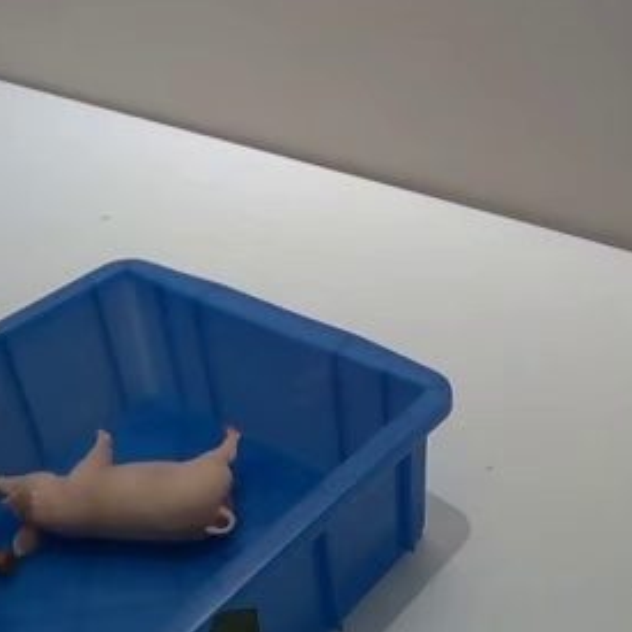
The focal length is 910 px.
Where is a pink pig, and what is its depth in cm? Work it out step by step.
Location: (145, 502)
Endpoints: (2, 498), (231, 477)
Size in pixels = sqrt((231 - 2)^2 + (498 - 477)^2) = 230 px
True size: about 8.9 cm
Depth = focal length * true size / size in pixels = 910 * 8.9 / 230 = 35.2 cm
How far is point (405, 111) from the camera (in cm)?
58.9
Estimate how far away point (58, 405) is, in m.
0.388
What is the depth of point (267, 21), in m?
0.608
